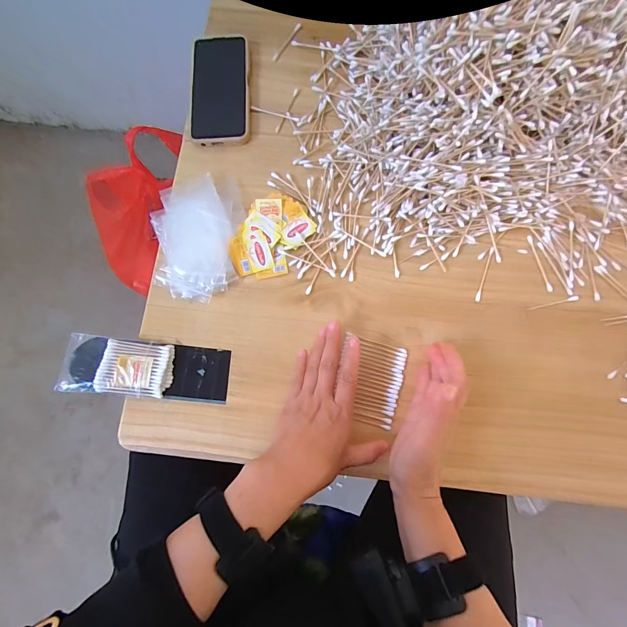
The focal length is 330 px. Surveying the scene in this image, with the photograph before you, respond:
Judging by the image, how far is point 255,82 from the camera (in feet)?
1.504

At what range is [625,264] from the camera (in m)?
0.388

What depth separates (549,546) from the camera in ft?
2.596

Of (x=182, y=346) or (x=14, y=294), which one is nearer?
(x=182, y=346)

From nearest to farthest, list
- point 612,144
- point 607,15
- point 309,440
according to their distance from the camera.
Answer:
point 309,440 < point 607,15 < point 612,144

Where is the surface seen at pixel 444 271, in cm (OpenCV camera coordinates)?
(15.6, -5.0, 39.1)

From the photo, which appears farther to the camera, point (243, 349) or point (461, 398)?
point (243, 349)

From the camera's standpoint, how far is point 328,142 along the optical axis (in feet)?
1.421

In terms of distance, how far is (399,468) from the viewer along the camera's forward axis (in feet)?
0.939

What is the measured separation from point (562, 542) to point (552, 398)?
2.372ft

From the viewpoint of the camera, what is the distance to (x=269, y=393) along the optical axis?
36.9 cm

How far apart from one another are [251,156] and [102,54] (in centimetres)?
117.8

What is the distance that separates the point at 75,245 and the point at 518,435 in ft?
3.813

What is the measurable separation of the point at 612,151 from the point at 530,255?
15.0cm

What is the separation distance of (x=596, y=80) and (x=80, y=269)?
1206mm

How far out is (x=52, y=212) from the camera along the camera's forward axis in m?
0.934

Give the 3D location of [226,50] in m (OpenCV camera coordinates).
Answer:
(-0.119, -0.358, 0.448)

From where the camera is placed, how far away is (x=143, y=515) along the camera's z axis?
1.255ft

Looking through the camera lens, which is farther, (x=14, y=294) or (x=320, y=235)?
(x=14, y=294)

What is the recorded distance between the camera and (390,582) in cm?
27.3

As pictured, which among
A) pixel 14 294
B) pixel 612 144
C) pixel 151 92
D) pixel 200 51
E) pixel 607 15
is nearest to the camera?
pixel 607 15

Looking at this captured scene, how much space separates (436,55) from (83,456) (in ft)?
3.673

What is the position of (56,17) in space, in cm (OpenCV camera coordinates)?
(-79.3, -91.3, 101.5)
